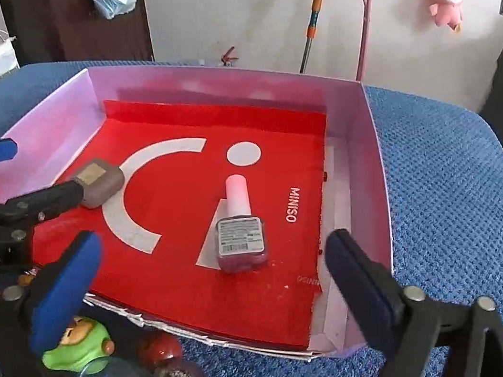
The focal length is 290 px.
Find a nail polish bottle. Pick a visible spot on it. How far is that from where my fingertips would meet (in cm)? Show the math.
Where the fingertips would meet: pixel (215, 232), depth ≈ 12.9 cm
Nail polish bottle: pixel (241, 249), depth ≈ 18.1 cm
Forward = object depth - fingertip depth = 18.1 - 12.9 = 5.2 cm
Right of the fingertips ≈ 1.8 cm
Down from the fingertips ≈ 2.6 cm
Distance = sqrt(forward^2 + right^2 + down^2) = sqrt(5.2^2 + 1.8^2 + 2.6^2) = 6.1 cm
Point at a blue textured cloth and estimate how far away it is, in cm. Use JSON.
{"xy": [459, 198], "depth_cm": 20.9}
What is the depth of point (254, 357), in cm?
14.4
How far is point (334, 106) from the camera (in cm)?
26.4
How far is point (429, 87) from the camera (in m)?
1.08
